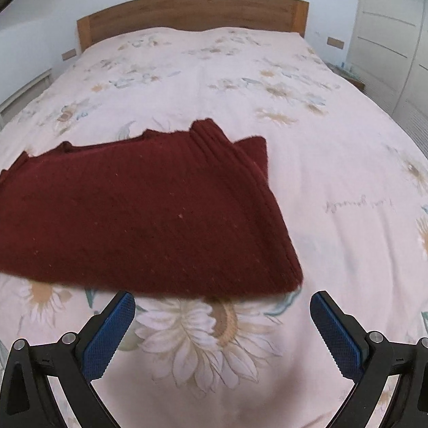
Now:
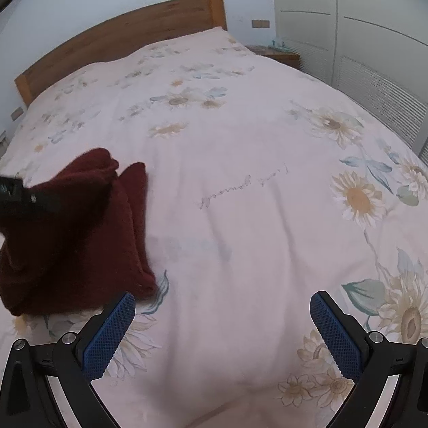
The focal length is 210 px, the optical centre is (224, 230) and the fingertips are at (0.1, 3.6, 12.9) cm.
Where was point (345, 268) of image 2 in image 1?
[425, 299]
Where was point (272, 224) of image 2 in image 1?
[383, 248]
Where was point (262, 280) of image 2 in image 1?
[379, 298]
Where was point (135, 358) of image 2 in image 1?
[245, 366]
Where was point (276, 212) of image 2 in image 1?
[385, 238]
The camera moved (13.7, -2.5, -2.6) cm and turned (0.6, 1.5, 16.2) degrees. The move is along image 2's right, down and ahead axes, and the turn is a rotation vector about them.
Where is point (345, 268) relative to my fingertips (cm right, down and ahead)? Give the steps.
Same point in image 1: (425, 299)
Lens distortion: too large to triangulate
Depth by eye ≈ 19.8 cm
Right of the camera ≈ 13.1 cm
Down from the camera ≈ 4.1 cm
Offset = (right, down, depth) - fingertips = (13.1, 4.1, 19.8) - (0.1, 3.6, 12.9) = (13.0, 0.5, 6.9) cm
Between the fingers? no
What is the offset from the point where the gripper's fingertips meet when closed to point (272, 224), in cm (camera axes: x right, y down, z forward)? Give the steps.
Same point in image 1: (383, 248)
Lens distortion: too large to triangulate
Depth by eye ≈ 23.7 cm
Right of the camera = (x - centre x) × depth / focal length = (272 - 224) × 23.7 / 210 = 5.4 cm
Down from the camera = (y - centre y) × depth / focal length = (224 - 230) × 23.7 / 210 = -0.7 cm
Offset = (right, down, depth) - fingertips = (5.4, -0.7, 23.7) - (0.1, 3.6, 12.9) = (5.3, -4.3, 10.8) cm
Between the fingers? no
